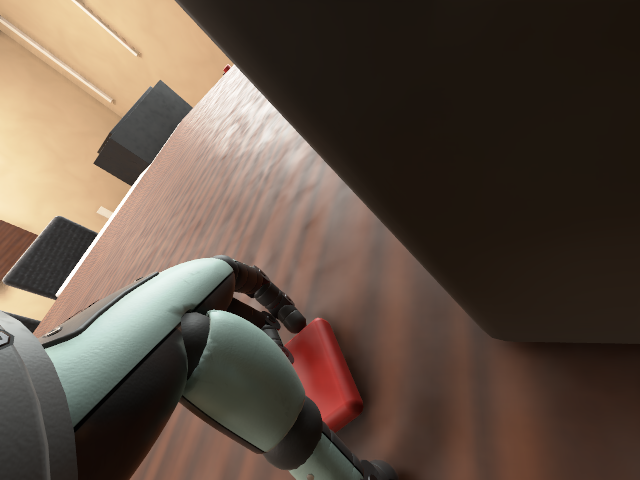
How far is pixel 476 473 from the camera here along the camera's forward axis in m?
0.088

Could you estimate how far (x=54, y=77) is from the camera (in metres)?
3.588

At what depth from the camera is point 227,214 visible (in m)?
0.351

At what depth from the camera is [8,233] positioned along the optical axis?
9.702 feet

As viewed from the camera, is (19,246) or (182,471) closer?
(182,471)

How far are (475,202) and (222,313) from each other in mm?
67

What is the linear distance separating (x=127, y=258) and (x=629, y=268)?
744 mm

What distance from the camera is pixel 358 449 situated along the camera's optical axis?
0.372 ft

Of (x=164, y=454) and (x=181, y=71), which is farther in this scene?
(x=181, y=71)

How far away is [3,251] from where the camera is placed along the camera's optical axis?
2904mm

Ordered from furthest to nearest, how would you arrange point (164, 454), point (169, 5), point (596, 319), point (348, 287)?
point (169, 5) → point (164, 454) → point (348, 287) → point (596, 319)

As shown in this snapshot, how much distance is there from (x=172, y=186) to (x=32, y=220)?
148.49 inches

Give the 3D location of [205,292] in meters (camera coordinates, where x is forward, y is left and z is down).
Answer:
(0.085, 0.035, 0.016)

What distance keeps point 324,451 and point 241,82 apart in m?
0.994

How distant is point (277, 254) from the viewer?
0.747 feet

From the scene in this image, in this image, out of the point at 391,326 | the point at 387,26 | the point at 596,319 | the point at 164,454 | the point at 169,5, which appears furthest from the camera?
the point at 169,5

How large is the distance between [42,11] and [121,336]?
15.929ft

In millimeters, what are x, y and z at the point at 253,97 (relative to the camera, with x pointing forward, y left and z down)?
(625, 148, -318)

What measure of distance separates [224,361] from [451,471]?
0.084 meters

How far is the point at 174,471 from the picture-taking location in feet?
0.578

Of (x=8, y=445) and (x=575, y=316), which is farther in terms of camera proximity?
(x=575, y=316)

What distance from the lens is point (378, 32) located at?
26mm

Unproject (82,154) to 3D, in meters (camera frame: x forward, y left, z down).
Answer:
(3.643, 3.090, -1.112)
